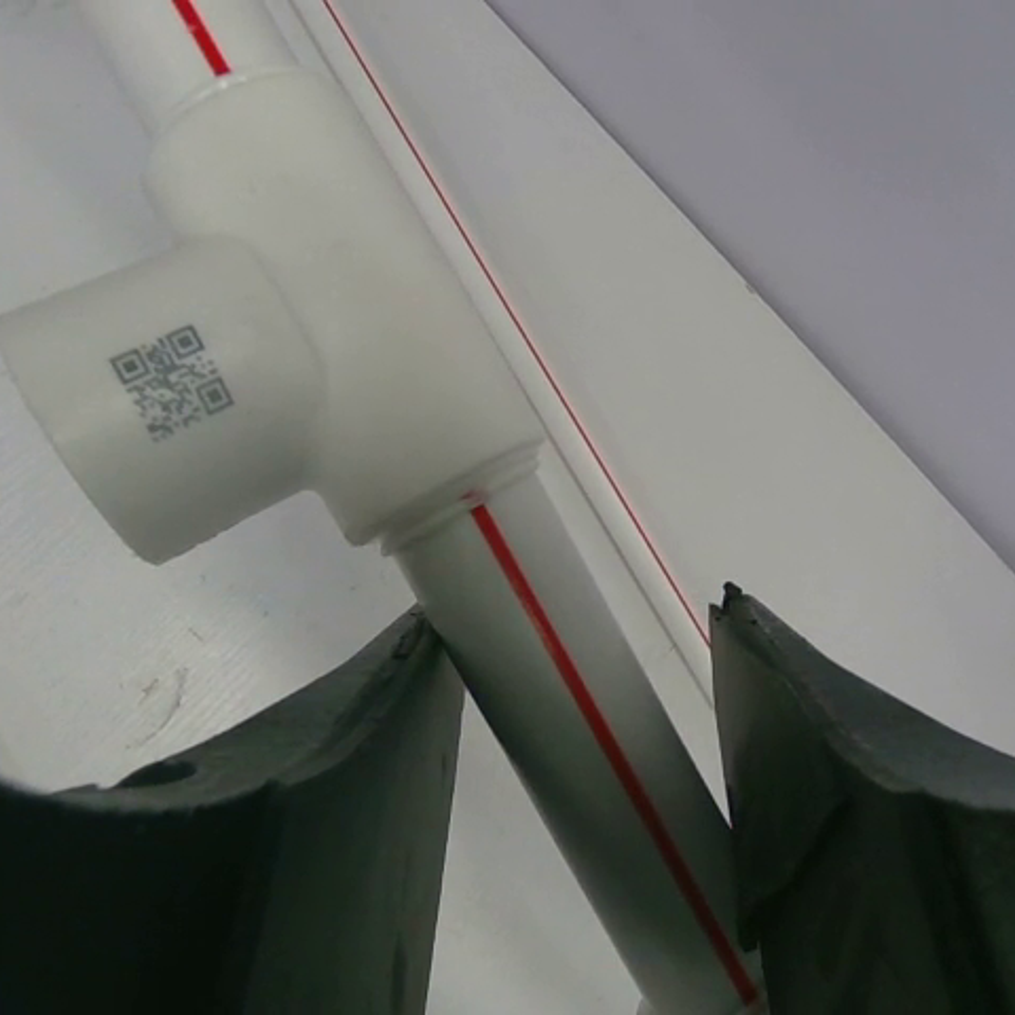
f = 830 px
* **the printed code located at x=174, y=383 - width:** 0.01 metres
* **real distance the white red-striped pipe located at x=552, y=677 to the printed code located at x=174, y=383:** 0.06 metres
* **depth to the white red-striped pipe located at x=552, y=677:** 0.12 metres
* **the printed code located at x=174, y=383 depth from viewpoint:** 0.10 metres
